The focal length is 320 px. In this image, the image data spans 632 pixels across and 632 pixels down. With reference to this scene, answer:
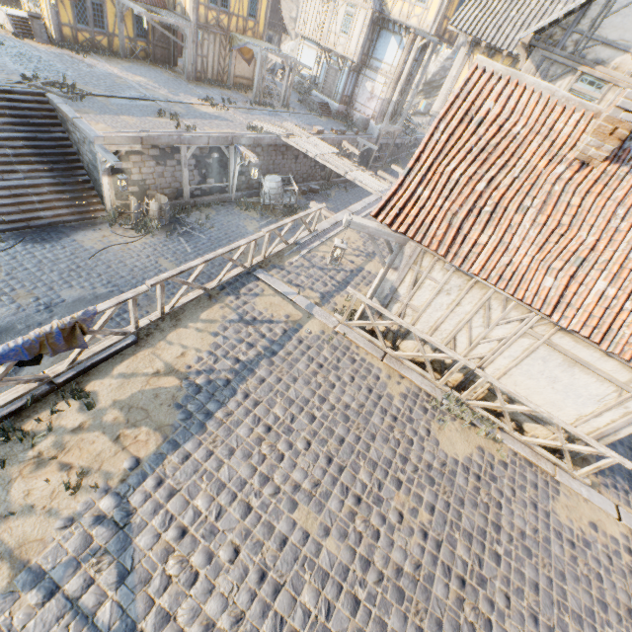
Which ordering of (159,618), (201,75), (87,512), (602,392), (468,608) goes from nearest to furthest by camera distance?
(159,618)
(87,512)
(468,608)
(602,392)
(201,75)

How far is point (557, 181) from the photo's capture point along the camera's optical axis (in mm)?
6434

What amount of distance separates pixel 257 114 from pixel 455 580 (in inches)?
942

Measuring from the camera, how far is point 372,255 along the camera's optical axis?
39.0ft

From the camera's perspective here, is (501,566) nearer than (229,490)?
No

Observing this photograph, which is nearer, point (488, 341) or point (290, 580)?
point (290, 580)

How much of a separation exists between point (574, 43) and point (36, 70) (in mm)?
21532

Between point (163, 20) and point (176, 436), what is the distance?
23.7 meters

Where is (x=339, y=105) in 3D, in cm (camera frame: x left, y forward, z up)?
(-192, 2612, 1743)

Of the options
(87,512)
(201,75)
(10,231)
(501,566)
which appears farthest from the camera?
(201,75)

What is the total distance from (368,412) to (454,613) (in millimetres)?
3328

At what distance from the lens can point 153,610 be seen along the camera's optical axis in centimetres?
387

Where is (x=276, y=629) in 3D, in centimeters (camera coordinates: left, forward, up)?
(50, 408, -405)

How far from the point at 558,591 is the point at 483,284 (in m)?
5.55

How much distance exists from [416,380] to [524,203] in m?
4.52

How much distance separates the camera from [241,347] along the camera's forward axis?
278 inches

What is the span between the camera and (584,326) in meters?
5.95

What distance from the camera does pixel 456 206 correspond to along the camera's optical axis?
6582 millimetres

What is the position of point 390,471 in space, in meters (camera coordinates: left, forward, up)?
(-1.43, 6.06, -2.98)

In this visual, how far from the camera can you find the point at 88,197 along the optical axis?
44.4 feet

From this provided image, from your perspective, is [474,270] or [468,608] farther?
[474,270]

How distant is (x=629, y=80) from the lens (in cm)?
966

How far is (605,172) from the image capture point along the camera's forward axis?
633 cm
